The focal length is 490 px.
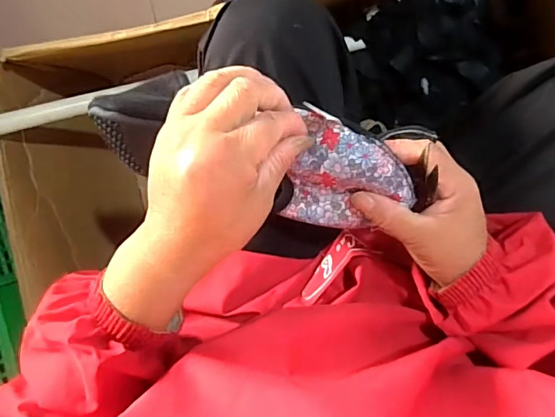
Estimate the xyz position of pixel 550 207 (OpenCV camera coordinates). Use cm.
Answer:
(24.9, -0.1, 44.4)

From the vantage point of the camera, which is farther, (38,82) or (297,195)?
(38,82)

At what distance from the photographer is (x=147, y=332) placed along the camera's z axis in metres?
0.311

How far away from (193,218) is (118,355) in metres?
0.099

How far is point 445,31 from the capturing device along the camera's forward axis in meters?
0.714

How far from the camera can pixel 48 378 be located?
31.6cm

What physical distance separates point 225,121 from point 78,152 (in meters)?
0.454

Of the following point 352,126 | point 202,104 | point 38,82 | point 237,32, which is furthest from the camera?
point 38,82

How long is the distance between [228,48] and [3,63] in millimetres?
378

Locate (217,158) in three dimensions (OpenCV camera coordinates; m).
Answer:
(-0.033, -0.028, 0.272)

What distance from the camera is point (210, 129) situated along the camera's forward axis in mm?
283

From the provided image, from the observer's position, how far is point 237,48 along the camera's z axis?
0.407 meters

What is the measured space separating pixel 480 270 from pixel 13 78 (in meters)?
0.613

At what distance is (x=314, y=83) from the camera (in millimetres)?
420

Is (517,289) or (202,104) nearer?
(202,104)

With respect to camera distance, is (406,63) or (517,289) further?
(406,63)

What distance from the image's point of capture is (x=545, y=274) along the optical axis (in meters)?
0.347

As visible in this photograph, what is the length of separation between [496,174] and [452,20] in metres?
0.344

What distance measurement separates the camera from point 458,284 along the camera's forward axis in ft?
1.177

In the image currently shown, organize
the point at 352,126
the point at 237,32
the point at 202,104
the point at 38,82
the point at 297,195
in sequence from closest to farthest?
the point at 202,104
the point at 352,126
the point at 297,195
the point at 237,32
the point at 38,82

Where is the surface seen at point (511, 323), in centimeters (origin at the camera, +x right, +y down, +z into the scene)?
(16.4, 8.1, 34.2)

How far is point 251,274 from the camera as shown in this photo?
16.85 inches

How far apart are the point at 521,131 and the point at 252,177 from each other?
0.319 m
